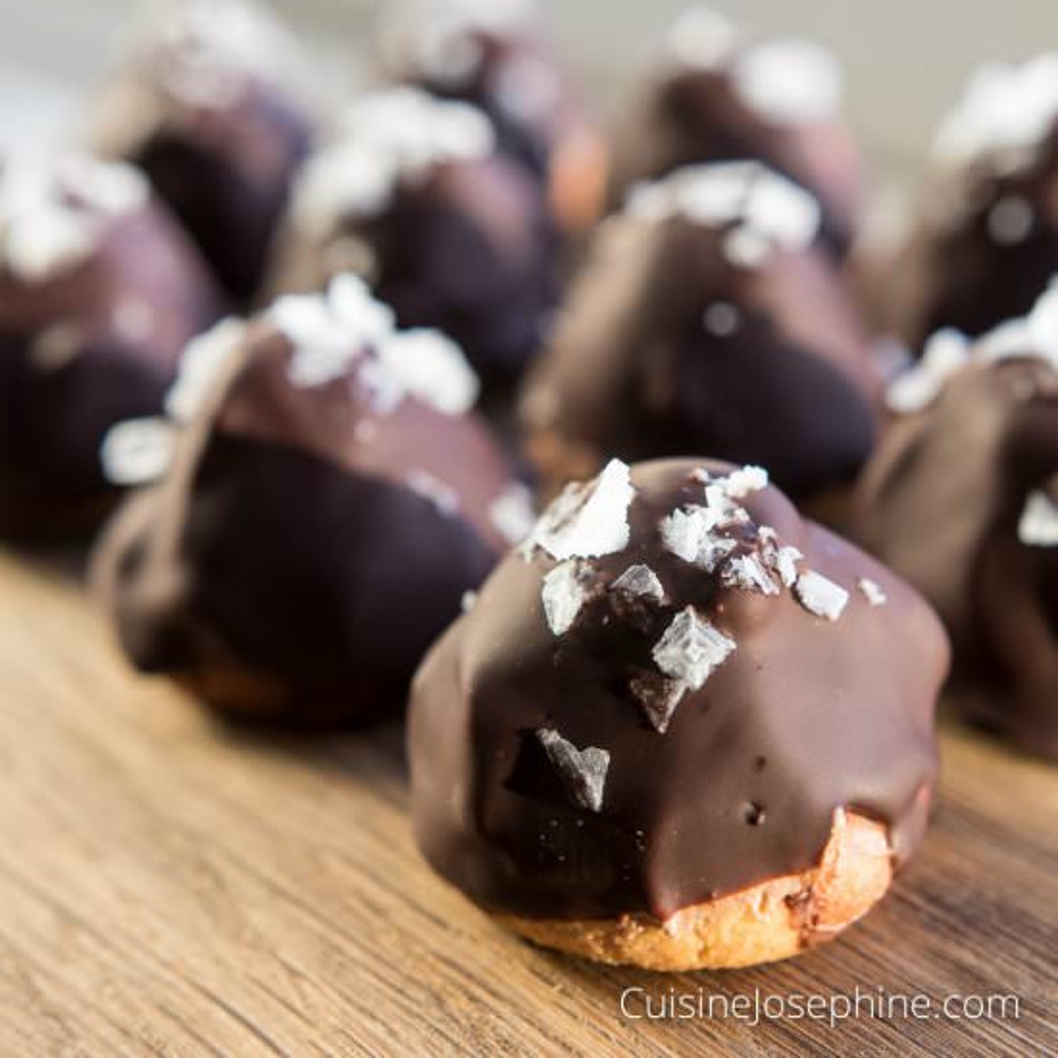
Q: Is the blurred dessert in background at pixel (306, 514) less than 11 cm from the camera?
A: no
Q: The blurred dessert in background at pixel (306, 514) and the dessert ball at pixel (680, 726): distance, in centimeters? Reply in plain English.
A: 5.3 cm or so.
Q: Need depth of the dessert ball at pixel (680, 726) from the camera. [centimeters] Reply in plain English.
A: 21.8 cm from the camera.
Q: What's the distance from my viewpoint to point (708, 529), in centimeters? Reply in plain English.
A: It's roughly 22.1 cm from the lens.
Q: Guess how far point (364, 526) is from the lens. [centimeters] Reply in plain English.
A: Its depth is about 25.4 cm.
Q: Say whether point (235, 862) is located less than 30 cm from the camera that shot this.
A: yes
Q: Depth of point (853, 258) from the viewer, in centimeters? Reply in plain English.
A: Looks like 33.7 cm.
